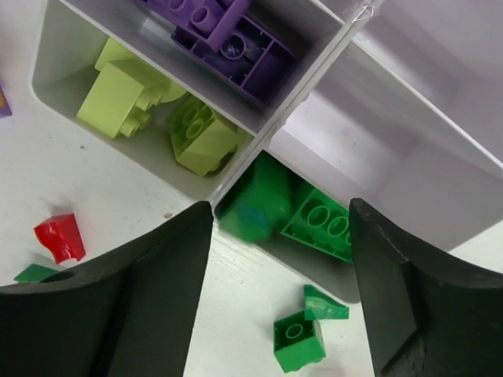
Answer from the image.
Of the two sideways gaps around the white six-compartment plastic tray seen at 427,104, is the gap to the left border the larger one?

yes

For a narrow frame that holds only half the photo, left or right, which half should go in so the red four-stud plastic brick seen at 57,233 is included?

left

